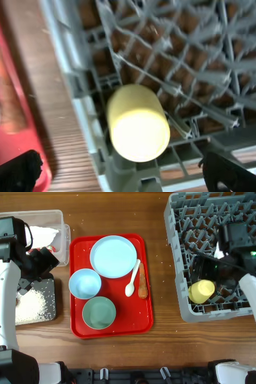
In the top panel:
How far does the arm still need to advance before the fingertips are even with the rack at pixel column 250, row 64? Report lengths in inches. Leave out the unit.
7.0

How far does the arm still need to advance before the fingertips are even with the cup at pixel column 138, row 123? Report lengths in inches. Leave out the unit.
2.5

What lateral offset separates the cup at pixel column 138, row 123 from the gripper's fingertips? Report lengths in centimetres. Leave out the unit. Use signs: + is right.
1.6

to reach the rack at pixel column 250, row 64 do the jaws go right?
Yep.

